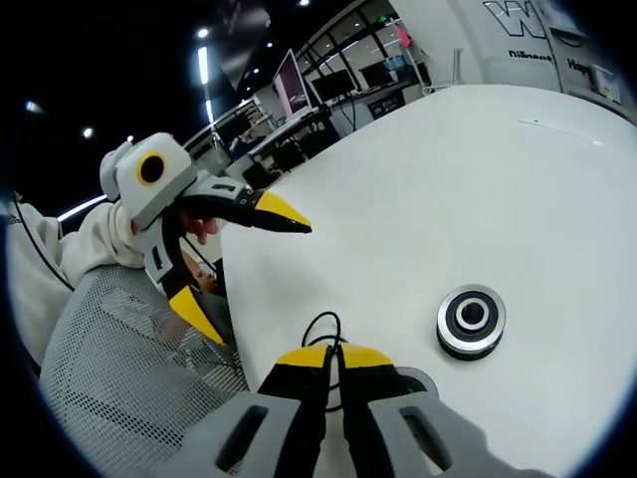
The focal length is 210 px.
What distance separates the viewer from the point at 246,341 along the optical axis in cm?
18.3

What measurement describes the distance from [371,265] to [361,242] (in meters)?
0.035

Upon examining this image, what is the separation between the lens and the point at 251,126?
317.4 centimetres

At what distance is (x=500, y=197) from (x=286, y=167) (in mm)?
3688

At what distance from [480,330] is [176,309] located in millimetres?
185

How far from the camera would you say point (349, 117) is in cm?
190.3

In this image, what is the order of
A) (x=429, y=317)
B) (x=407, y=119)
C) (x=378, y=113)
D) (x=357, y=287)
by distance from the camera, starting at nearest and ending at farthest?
(x=429, y=317)
(x=357, y=287)
(x=407, y=119)
(x=378, y=113)

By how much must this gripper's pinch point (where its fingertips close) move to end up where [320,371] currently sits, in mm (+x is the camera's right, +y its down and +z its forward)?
(-7, -10, -51)

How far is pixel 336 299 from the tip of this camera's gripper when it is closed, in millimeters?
49

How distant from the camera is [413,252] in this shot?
0.167m

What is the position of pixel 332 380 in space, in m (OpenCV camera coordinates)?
(0.003, 0.091, 0.120)

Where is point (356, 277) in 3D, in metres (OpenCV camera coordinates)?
(0.024, 0.028, 0.178)

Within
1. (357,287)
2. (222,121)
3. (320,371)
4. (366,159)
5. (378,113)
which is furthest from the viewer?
(222,121)

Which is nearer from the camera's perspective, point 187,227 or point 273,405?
point 273,405

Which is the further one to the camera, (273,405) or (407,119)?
(407,119)

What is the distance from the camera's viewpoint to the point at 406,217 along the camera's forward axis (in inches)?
7.91

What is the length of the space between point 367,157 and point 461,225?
0.834ft

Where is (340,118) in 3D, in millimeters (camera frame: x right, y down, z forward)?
(137, -1368, 1978)

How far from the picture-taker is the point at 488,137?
232mm

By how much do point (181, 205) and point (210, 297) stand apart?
0.134m

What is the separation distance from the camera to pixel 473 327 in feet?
0.280

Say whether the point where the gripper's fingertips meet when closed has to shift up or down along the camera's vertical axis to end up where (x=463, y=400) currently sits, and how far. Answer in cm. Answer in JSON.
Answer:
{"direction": "down", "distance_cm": 2.3}

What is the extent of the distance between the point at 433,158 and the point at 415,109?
1.373ft

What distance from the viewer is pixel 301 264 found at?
22.9cm

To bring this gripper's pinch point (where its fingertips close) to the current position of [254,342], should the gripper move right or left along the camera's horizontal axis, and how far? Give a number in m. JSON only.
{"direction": "left", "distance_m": 0.074}

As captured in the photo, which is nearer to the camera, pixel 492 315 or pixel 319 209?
pixel 492 315

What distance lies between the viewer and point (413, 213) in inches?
7.88
